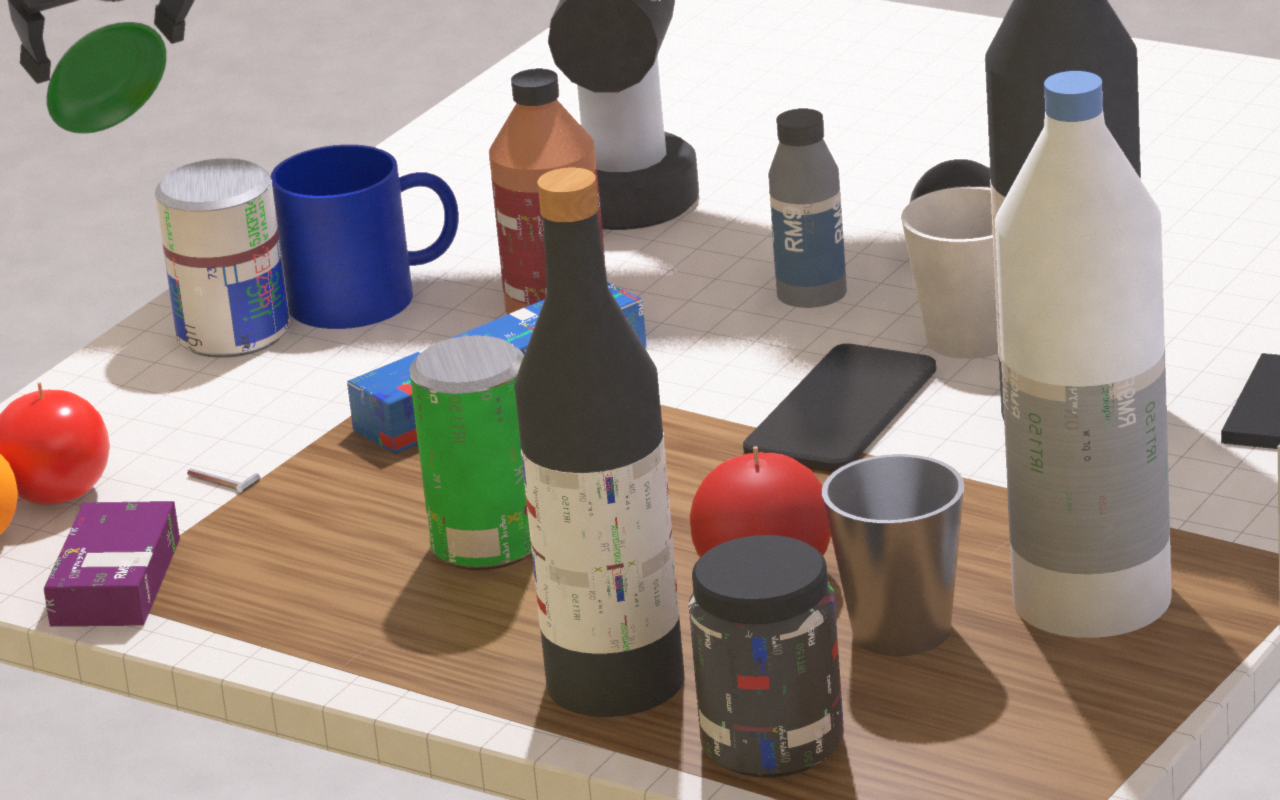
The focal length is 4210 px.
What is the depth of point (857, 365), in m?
2.593
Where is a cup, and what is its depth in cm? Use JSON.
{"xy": [896, 549], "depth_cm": 225.7}
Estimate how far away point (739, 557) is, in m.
2.189
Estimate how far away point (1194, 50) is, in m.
3.005
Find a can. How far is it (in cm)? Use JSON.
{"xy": [223, 257], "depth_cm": 265.6}
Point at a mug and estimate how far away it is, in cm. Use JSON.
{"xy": [350, 234], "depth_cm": 268.6}
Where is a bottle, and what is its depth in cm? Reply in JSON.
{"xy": [1084, 377], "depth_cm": 222.6}
